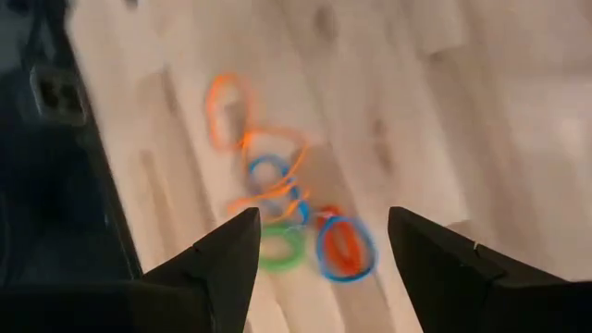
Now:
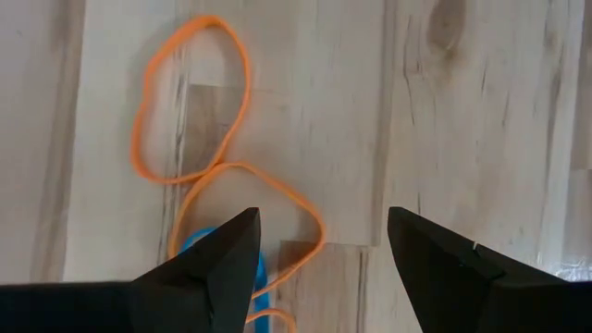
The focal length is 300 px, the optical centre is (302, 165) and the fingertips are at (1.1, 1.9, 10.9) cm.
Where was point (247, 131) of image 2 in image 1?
[255, 115]
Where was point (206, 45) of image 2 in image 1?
[228, 88]
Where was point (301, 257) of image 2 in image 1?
[298, 158]
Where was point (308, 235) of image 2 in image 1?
[299, 147]
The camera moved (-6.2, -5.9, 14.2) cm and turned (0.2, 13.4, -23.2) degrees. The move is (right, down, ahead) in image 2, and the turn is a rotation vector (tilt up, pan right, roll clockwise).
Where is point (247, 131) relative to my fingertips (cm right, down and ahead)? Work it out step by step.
In image 1: (255, 115)
Lens distortion: small
With the camera's turn undone = (255, 115) rotated by (-0.2, -13.4, 23.2) degrees = (207, 83)
Disparity in y = 83 - 131 = -48 px
Pixels from centre = 83 - 165 = -82 px
Depth = (focal length × move down - pixels from centre × move ahead) / disparity = (300 × (-5.9) - (-82) × 14.2) / (-48) = (-1770 - (-1164.4)) / (-48) = -605.6 / (-48) = 12.6 cm
Right of the camera = (x - centre x) × depth / focal length = (247 - 302) × 12.6 / 300 = -2.3 cm
Down from the camera = (y - centre y) × depth / focal length = (131 - 165) × 12.6 / 300 = -1.4 cm
Offset = (right, down, depth) - fingertips = (-2.3, -1.4, 12.6) - (1.1, 1.9, 10.9) = (-3.4, -3.3, 1.7) cm
Is that point where the fingertips would close? no
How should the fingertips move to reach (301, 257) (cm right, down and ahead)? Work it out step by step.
In image 1: (298, 158)
Lens distortion: small
With the camera's turn undone = (298, 158) rotated by (-0.2, -13.4, 23.2) degrees = (231, 143)
Disparity in y = 143 - 257 = -114 px
Pixels from centre = 143 - 165 = -22 px
Depth = (focal length × move down - pixels from centre × move ahead) / disparity = (300 × (-5.9) - (-22) × 14.2) / (-114) = (-1770 - (-312.4)) / (-114) = -1457.6 / (-114) = 12.8 cm
Right of the camera = (x - centre x) × depth / focal length = (301 - 302) × 12.8 / 300 = 0.0 cm
Down from the camera = (y - centre y) × depth / focal length = (257 - 165) × 12.8 / 300 = 3.9 cm
Offset = (right, down, depth) - fingertips = (0.0, 3.9, 12.8) - (1.1, 1.9, 10.9) = (-1.1, 2.0, 1.9) cm
Is that point where the fingertips would close? no
